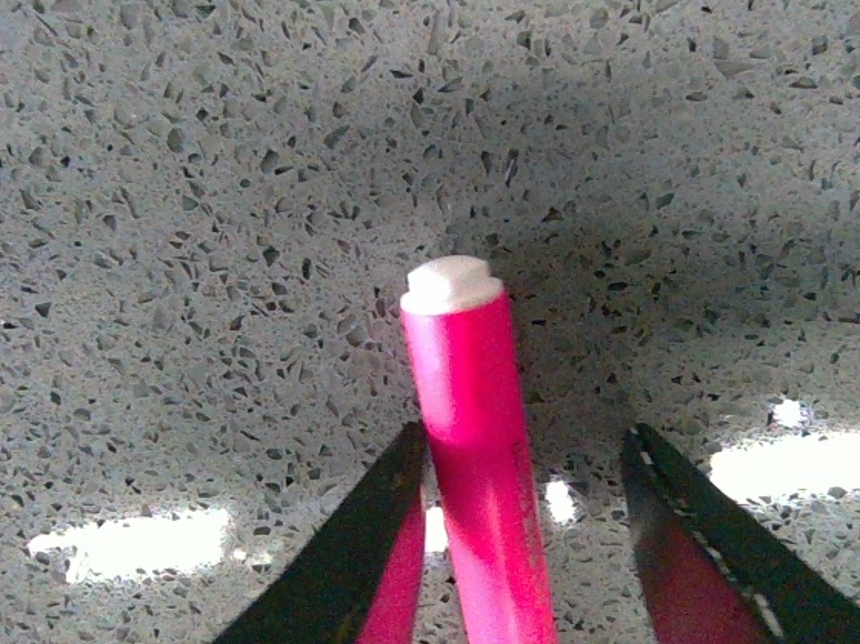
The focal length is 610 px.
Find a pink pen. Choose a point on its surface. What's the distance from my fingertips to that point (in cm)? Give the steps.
Where the fingertips would meet: at (510, 443), depth: about 10.0 cm
Pink pen: at (456, 306), depth: about 8.6 cm
Forward = object depth - fingertip depth = 8.6 - 10.0 = -1.4 cm
Right of the fingertips: about -0.9 cm
Down from the fingertips: about -2.2 cm
Straight-line distance = sqrt(forward^2 + right^2 + down^2) = sqrt((-1.4)^2 + (-0.9)^2 + (-2.2)^2) = 2.8 cm
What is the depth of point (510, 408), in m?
0.09
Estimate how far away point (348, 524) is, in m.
0.07
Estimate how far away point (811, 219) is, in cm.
8.9
